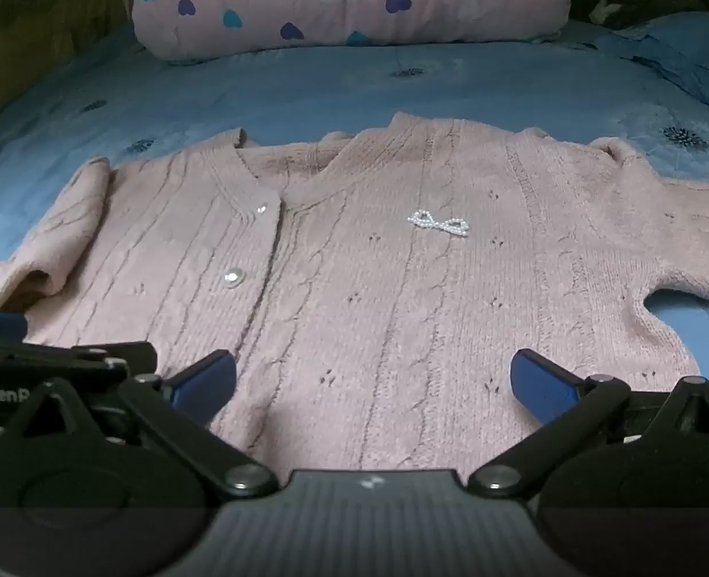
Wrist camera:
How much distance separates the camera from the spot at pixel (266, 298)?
~22.3 cm
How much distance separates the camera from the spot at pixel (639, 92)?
~41.3 cm
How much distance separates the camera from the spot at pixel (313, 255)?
~24.3 cm
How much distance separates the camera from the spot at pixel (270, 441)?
~16.5 cm
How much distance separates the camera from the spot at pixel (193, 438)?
~6.9 cm
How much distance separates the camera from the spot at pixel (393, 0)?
~57.3 cm
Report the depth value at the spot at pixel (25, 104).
~81.6 cm
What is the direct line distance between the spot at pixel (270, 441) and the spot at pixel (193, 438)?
~10.3 cm
